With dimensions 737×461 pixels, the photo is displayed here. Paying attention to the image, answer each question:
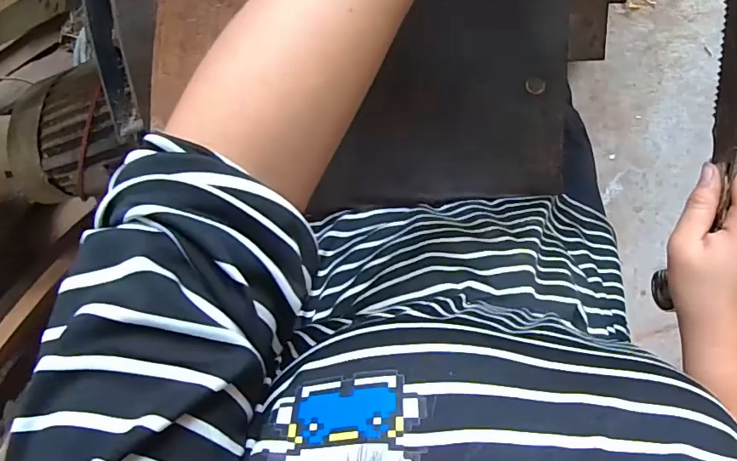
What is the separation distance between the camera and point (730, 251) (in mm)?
263

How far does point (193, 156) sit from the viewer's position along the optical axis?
7.25 inches

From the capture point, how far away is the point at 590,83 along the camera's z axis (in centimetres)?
116.4

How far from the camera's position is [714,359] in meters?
0.28

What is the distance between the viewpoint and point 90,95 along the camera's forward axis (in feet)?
2.24
